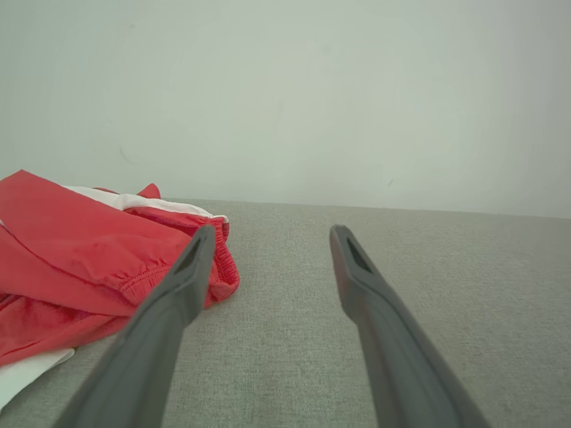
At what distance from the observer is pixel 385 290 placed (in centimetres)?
7.9

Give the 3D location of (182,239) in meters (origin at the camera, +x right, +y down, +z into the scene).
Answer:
(-0.083, 0.020, 0.230)

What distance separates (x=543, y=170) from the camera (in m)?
0.648

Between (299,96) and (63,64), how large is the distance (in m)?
0.427

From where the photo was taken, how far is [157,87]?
510 mm

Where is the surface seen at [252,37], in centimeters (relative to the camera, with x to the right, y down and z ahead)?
(-5.7, -30.8, 49.3)

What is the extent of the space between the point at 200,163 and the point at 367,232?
357 mm

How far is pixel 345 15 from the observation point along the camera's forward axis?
0.493 metres

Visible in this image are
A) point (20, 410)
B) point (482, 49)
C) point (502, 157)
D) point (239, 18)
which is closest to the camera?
point (20, 410)

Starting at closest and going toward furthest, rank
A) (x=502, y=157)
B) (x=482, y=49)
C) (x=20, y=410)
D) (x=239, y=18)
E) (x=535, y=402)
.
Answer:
(x=20, y=410) → (x=535, y=402) → (x=239, y=18) → (x=482, y=49) → (x=502, y=157)

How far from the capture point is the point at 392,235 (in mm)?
386

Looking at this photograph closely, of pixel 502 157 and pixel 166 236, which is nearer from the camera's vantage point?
pixel 166 236

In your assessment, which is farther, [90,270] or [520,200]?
[520,200]

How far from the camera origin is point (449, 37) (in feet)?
1.714

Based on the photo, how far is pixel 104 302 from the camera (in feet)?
0.639

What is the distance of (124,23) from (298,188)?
432mm

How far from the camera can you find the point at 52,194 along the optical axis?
0.244 metres

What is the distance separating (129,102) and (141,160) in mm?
111

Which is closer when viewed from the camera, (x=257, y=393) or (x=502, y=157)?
(x=257, y=393)

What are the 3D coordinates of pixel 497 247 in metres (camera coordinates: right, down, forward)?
(0.268, 0.042, 0.381)

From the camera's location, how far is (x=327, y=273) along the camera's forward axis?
293 millimetres

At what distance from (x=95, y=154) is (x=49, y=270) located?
449 millimetres

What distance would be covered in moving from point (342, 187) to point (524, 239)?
31.0 cm
